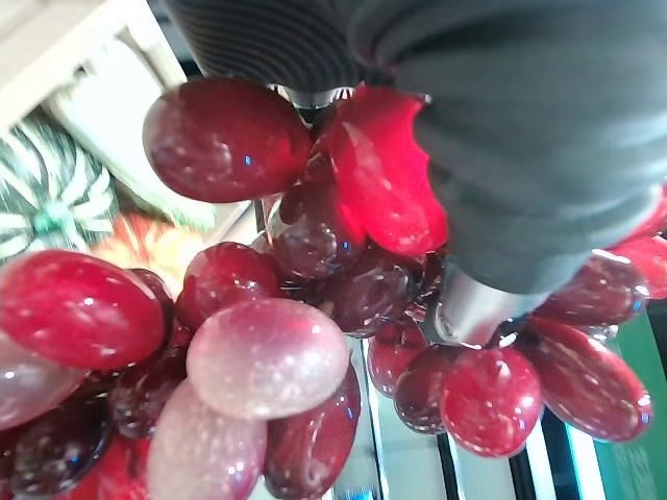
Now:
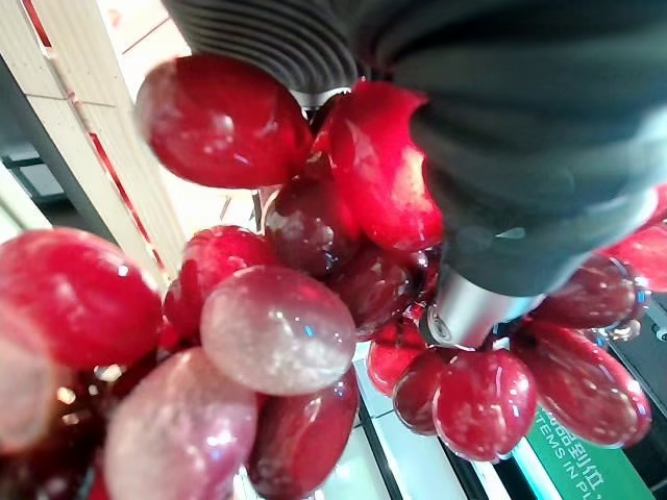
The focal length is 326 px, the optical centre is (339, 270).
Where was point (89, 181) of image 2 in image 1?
hidden
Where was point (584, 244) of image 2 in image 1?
on the gripper
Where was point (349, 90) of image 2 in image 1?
moved
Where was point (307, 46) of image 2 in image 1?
on the gripper
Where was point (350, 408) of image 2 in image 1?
on the gripper
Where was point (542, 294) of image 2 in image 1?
on the gripper
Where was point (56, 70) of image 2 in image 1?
out of view
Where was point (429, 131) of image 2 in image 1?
on the gripper
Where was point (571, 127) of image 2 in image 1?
on the gripper
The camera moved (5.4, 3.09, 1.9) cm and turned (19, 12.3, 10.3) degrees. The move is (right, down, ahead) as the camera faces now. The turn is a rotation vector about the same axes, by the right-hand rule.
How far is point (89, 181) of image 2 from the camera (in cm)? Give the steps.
In image 1: hidden, so can't triangulate
Depth ≈ 43.9 cm
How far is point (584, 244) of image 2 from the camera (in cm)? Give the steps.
In image 1: it moves with the camera, so can't triangulate
Depth ≈ 5.4 cm
